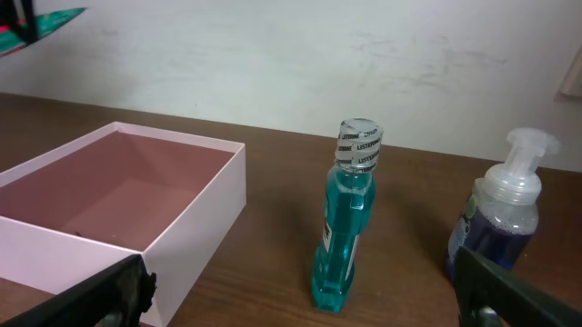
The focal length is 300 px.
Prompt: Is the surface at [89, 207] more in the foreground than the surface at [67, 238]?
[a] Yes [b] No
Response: [b] No

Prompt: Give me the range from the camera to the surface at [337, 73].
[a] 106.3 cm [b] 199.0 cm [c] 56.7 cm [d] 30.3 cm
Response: [c] 56.7 cm

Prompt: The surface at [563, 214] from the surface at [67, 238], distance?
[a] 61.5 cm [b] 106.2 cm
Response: [a] 61.5 cm

